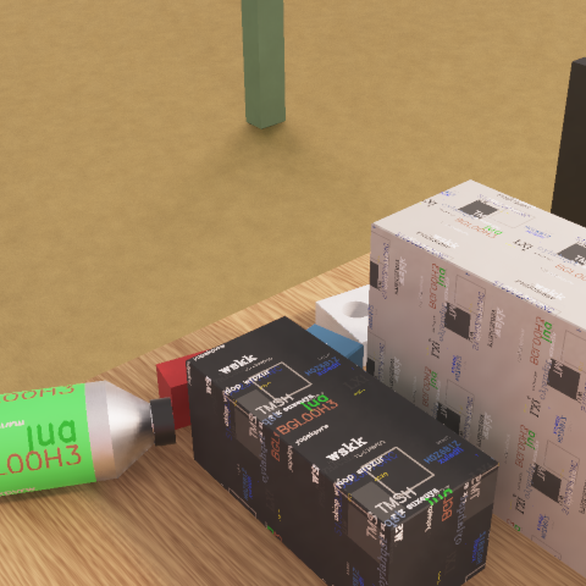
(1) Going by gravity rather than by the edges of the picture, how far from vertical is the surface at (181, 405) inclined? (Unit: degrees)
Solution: 0°
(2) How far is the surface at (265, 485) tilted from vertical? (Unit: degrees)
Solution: 0°
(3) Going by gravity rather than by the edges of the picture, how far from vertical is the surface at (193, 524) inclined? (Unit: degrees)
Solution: 90°
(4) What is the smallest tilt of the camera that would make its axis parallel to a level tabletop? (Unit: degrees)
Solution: 32°
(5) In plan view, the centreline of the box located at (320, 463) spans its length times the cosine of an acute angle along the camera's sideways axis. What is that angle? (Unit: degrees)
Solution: 51°
